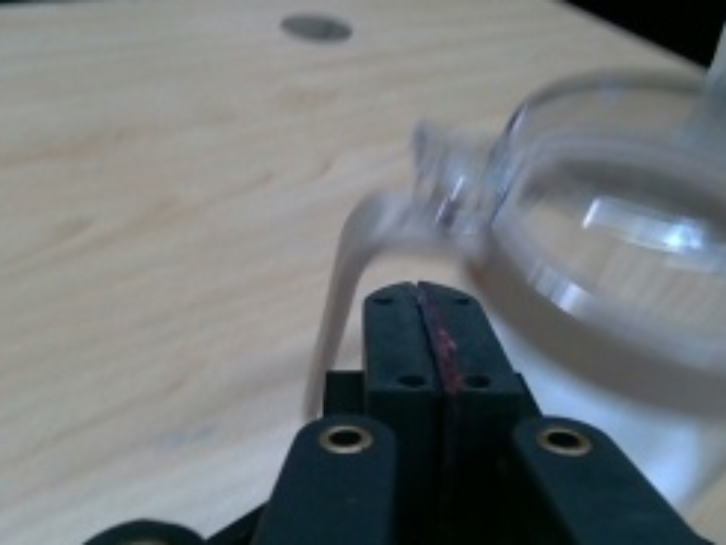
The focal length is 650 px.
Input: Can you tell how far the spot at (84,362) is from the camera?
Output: 20.4 cm, roughly.
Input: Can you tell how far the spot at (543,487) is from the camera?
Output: 6.4 cm, roughly.
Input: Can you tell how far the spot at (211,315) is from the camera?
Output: 22.8 cm, roughly.
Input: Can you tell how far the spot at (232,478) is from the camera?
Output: 18.1 cm, roughly.
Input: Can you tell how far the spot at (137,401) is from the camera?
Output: 19.6 cm, roughly.
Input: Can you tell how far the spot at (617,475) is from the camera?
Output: 6.5 cm, roughly.
